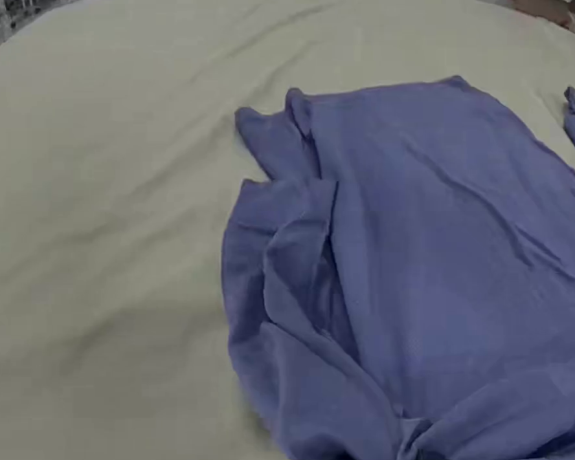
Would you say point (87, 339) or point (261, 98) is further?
point (261, 98)

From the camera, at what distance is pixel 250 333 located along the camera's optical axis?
0.612 ft

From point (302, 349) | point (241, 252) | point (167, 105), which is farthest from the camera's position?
point (167, 105)

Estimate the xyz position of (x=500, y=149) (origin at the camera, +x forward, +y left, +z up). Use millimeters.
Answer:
(321, -205, 89)

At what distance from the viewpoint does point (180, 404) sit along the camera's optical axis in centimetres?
20.5

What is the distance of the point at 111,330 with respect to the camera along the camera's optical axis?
9.45 inches

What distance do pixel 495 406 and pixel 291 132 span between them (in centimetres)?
30.6

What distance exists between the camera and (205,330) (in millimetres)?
239

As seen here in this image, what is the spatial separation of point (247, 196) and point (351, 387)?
6.72 inches

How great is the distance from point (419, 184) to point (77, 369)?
0.277 metres

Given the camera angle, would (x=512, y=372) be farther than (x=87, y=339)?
No

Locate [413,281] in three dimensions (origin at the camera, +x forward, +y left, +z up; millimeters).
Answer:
(201, -72, -29)

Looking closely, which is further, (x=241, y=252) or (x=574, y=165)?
(x=574, y=165)

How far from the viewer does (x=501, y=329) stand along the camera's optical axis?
0.585 feet

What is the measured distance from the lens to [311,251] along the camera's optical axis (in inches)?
8.19

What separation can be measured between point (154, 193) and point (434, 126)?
0.880 ft

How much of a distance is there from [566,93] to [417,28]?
0.328m

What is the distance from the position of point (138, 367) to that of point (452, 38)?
2.529ft

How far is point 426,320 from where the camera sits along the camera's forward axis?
18.4 centimetres

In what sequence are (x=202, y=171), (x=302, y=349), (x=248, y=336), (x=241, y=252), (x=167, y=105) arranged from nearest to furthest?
(x=302, y=349) → (x=248, y=336) → (x=241, y=252) → (x=202, y=171) → (x=167, y=105)

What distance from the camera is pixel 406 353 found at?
0.175m

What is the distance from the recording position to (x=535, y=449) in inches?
4.90

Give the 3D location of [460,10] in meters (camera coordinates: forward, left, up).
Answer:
(0.872, -0.441, 0.659)
